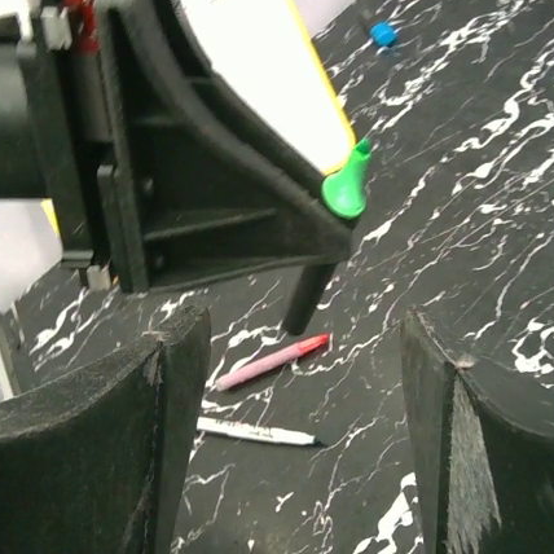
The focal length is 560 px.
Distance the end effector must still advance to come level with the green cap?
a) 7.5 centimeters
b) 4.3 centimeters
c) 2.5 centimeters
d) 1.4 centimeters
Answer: a)
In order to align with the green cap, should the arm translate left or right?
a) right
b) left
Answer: a)
